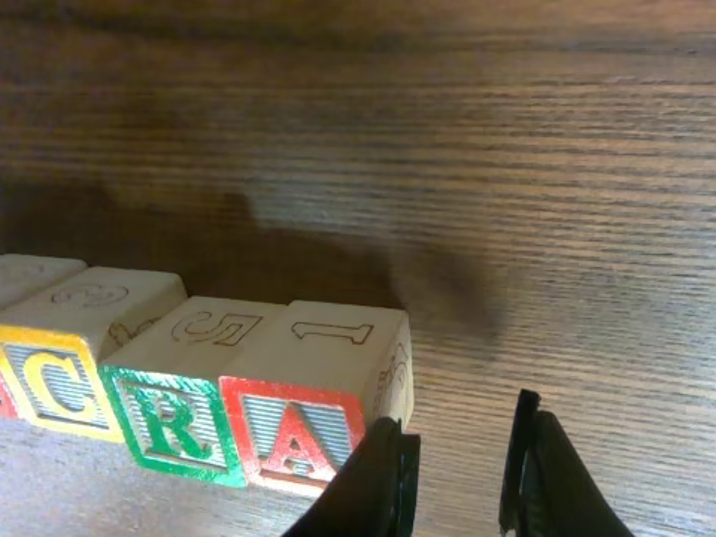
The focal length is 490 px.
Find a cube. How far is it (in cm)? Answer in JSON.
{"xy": [55, 333], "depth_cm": 10.1}
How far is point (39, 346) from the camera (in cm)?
10.3
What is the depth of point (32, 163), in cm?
12.1
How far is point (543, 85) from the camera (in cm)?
8.6
